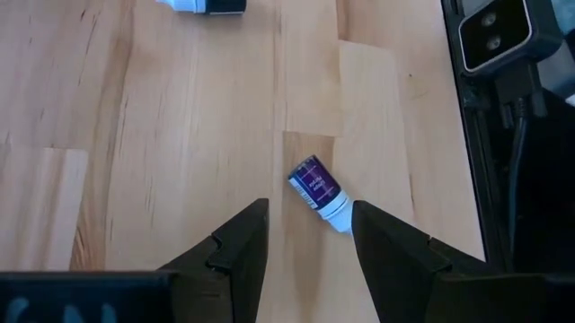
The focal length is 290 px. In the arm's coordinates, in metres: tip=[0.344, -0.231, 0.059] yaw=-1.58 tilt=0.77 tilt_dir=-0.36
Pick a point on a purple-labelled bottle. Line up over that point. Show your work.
Purple-labelled bottle: at (316, 190)
Going straight down, the gripper lands at: (281, 230)
Error right in the image ≈ 0.012 m
Error up in the image ≈ 0.017 m
Image right, in the arm's axes = (cos(yaw), sin(yaw)) = (cos(-1.58), sin(-1.58)) = (-0.009, -1.000)
Image up, in the arm's axes = (-sin(yaw), cos(yaw)) = (1.000, -0.009)
Move = error right × image right + error up × image up = 0.012 × (-0.009, -1.000) + 0.017 × (1.000, -0.009) = (0.017, -0.012) m
New position = tip + move = (0.344, -0.231) + (0.017, -0.012) = (0.361, -0.243) m
Distance to move = √(0.017² + (-0.012)²) = 0.021 m
Lined up before moving (within 0.02 m)? 0.021 ≥ 0.02, so no
